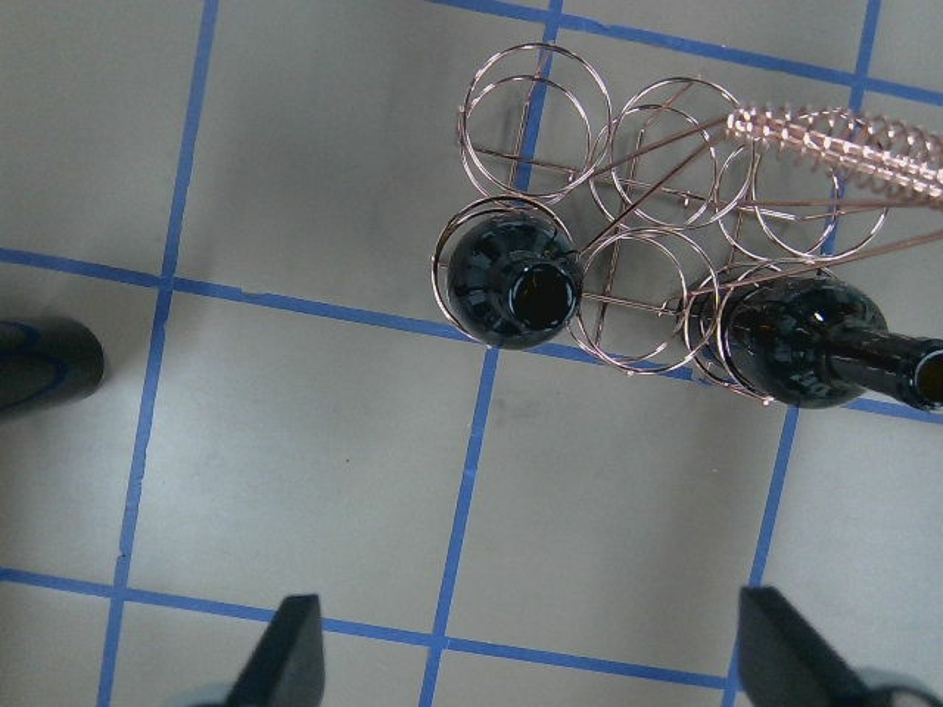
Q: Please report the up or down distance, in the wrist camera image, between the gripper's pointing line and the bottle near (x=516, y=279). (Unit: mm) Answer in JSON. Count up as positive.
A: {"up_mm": 78}
